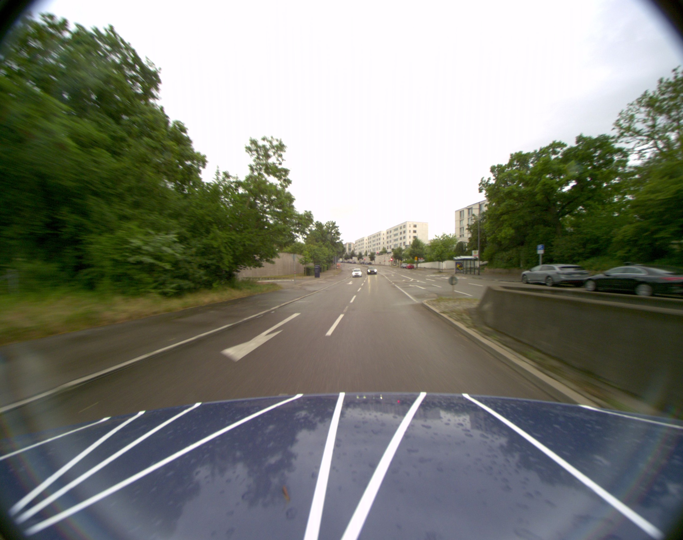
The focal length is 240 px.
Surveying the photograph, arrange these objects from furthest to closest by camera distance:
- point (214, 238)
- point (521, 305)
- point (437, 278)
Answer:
point (437, 278), point (214, 238), point (521, 305)

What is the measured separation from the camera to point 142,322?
309 inches

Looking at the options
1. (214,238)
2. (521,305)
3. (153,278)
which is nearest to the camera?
(521,305)

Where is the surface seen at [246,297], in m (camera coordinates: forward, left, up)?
(14.72, 5.91, -1.51)

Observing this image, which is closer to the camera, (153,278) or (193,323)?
(193,323)

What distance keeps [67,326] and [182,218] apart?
688 cm

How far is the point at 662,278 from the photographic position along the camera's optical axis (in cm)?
970

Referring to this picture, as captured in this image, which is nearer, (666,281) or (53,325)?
(53,325)

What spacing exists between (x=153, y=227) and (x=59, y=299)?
4.26 m

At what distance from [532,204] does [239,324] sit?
114 feet

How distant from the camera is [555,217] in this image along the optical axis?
29501 millimetres

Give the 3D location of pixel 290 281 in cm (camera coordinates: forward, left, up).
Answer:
(3092, 672, -114)

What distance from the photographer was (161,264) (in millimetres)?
9958

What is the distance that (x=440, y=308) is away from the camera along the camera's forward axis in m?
9.00

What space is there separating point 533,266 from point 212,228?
34.5 meters

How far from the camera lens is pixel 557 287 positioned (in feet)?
54.2

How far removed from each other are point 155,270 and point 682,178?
92.0 feet

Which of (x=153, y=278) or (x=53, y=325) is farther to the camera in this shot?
(x=153, y=278)

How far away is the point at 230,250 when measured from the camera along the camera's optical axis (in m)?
13.5

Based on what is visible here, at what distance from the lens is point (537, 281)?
58.6 ft

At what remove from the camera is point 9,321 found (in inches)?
217

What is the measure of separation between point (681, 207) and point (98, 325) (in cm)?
2907

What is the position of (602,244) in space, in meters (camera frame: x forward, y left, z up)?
(22.36, -24.20, 2.63)
